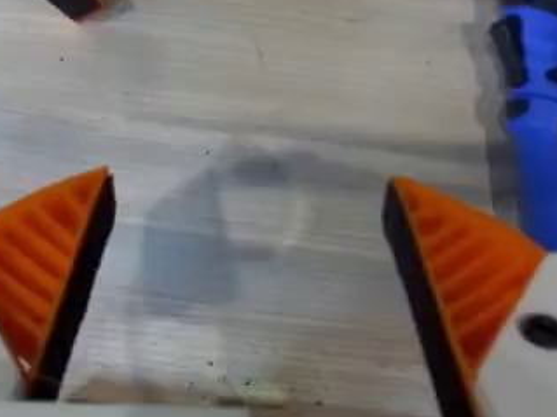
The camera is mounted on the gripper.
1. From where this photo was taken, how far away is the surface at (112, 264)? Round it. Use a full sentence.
The distance from the camera to the surface at (112, 264) is 34 centimetres.
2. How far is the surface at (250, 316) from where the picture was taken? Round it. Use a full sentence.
Along the camera's viewing axis, the surface at (250, 316) is 35 centimetres out.
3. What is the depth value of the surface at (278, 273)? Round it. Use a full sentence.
The distance from the camera to the surface at (278, 273) comes out to 35 centimetres.
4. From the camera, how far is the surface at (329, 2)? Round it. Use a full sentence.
The picture puts the surface at (329, 2) at a depth of 34 centimetres.
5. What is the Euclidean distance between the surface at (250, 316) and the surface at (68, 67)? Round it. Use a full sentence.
The vector from the surface at (250, 316) to the surface at (68, 67) has a length of 17 centimetres.
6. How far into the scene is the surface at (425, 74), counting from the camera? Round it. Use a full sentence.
The distance from the camera to the surface at (425, 74) comes out to 35 centimetres.
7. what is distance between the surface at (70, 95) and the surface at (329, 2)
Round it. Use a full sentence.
The actual distance between the surface at (70, 95) and the surface at (329, 2) is close to 15 centimetres.
